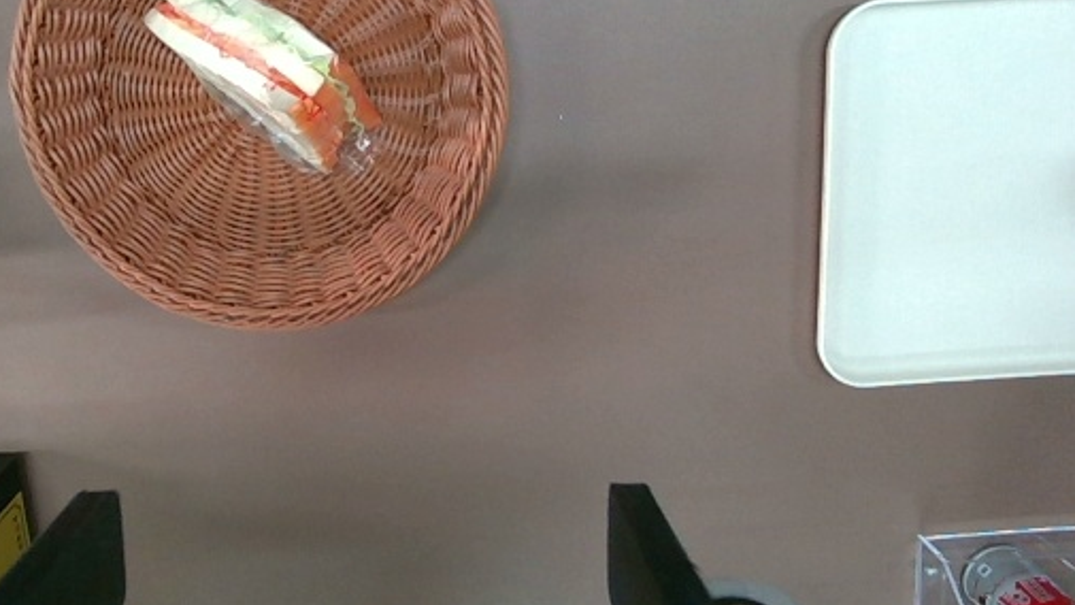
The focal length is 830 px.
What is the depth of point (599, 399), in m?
0.58
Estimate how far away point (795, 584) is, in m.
0.61
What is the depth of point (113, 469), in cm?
60.0
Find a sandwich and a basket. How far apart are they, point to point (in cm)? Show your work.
Sandwich: pixel (256, 64), depth ≈ 43.3 cm
Basket: pixel (118, 175), depth ≈ 53.8 cm
Gap in the image plane ≈ 12.4 cm
Depth gap = 53.8 − 43.3 = 10.5 cm
Straight-line distance = √(gap in the image plane² + depth gap²) = √(12.4² + 10.5²) = 16.2 cm
